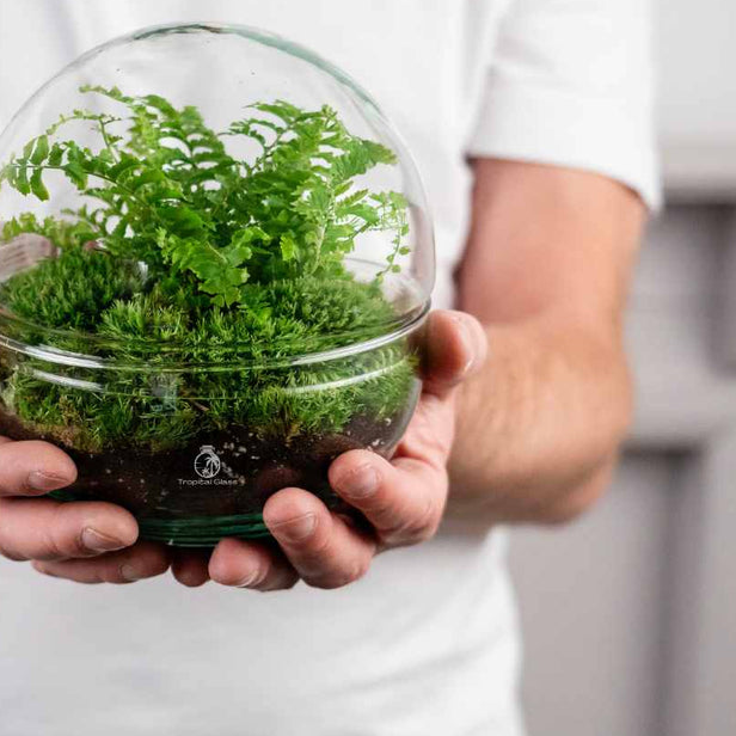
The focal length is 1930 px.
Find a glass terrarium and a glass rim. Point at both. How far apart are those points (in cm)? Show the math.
Glass terrarium: at (201, 276), depth: about 65.0 cm
Glass rim: at (183, 366), depth: about 65.3 cm
Gap in the image plane: about 3.1 cm
Depth gap = 65.3 - 65.0 = 0.3 cm
Total distance = sqrt(gap in the image plane^2 + depth gap^2) = sqrt(3.1^2 + 0.3^2) = 3.1 cm
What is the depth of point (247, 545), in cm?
69.8
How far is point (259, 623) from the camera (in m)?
0.946
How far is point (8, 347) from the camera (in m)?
0.686
